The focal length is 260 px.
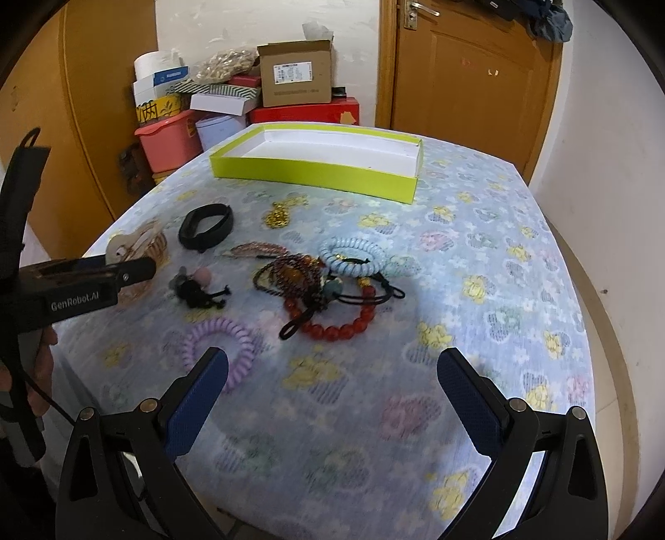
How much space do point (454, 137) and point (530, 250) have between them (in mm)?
987

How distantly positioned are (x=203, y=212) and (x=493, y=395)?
288mm

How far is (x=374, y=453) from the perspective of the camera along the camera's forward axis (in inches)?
4.48

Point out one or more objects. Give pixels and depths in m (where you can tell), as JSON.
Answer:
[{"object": "purple coil tie", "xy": [220, 336]}, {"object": "yellow-green tray", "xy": [316, 170], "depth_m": 0.270}]

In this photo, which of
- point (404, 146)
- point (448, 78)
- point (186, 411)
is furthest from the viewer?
point (448, 78)

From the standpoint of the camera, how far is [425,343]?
0.158 m

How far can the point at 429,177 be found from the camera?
1.018 feet

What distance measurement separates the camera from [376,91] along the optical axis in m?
0.827

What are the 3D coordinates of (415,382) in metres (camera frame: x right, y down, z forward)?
(0.051, 0.063, 0.141)

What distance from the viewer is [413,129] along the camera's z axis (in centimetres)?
92.1

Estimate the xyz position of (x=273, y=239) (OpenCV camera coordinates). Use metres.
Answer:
(-0.052, -0.035, 0.226)

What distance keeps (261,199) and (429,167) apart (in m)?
0.243

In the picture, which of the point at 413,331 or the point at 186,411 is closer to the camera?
the point at 186,411

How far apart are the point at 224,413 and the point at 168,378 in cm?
5.0

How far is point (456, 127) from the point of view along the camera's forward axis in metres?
0.886

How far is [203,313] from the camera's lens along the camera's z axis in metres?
0.174

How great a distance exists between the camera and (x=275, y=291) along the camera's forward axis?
18.6 cm

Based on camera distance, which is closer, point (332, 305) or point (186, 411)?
point (186, 411)
